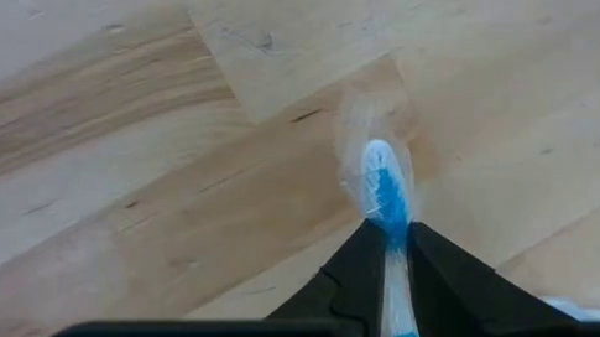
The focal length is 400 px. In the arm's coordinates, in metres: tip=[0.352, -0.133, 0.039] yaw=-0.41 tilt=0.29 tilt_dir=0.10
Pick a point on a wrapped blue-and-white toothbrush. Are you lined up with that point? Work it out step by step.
Wrapped blue-and-white toothbrush: pixel (385, 203)
Going straight down, the gripper lands at: (369, 209)
Gap right in the image: about 0.005 m
Gap up in the image: about 0.002 m
Image right, in the arm's axes = (cos(yaw), sin(yaw)) = (cos(-0.41), sin(-0.41)) = (0.917, -0.399)
Image up, in the arm's axes = (-sin(yaw), cos(yaw)) = (0.399, 0.917)
Move = gap right * image right + gap up * image up = 0.005 * (0.917, -0.399) + 0.002 * (0.399, 0.917) = (0.005, 0.000) m
New position = tip + move = (0.352, -0.133) + (0.005, 0.000) = (0.357, -0.133) m
Length of the move = sqrt(0.005^2 + 0.000^2) = 0.005 m
Lined up (within 0.02 m)? 0.005 < 0.02, so yes
